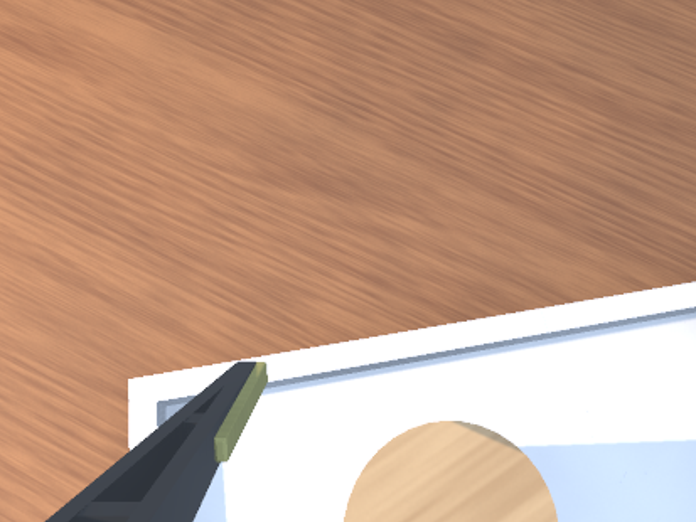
- Camera distance of the tray near (602,443)? No need to be exact.
- Estimated at 22 centimetres.
- Camera distance of the spot at (565,245)? No need to be exact.
- Estimated at 24 centimetres.
- Camera distance of the spot at (331,265)? No need to be exact.
- Estimated at 25 centimetres.
- Camera distance of the spot at (612,472)? No need to be exact.
- Estimated at 22 centimetres.
- Camera distance of the spot at (17,335)? No need to be exact.
- Estimated at 25 centimetres.
- Camera distance of the spot at (653,150)? No need to be exact.
- Estimated at 25 centimetres.
- Q: distance between the tray near (602,443) and the spot at (565,245)? No need to be exact.
- 7 centimetres or so.
